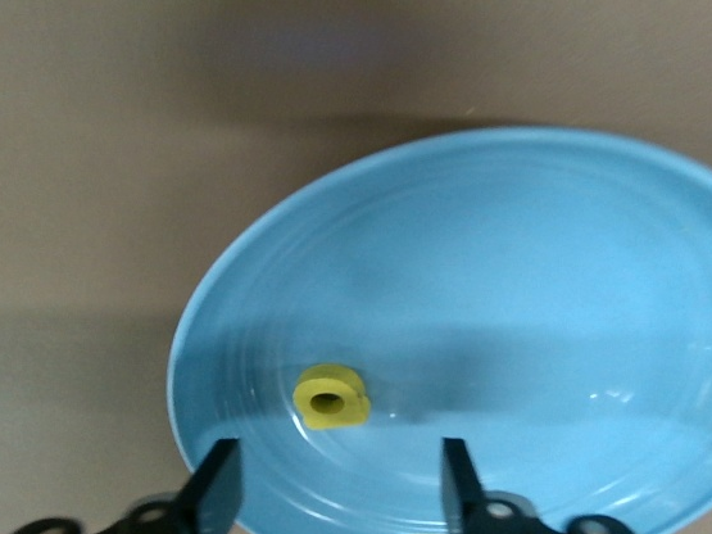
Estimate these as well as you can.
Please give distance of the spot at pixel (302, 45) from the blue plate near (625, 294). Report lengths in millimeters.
122
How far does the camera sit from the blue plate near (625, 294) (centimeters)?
15.5
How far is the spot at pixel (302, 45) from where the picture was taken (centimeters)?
12.5
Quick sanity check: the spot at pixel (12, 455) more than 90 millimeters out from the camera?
yes
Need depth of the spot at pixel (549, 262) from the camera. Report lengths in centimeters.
15.1
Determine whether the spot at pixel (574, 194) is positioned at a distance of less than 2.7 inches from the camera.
no
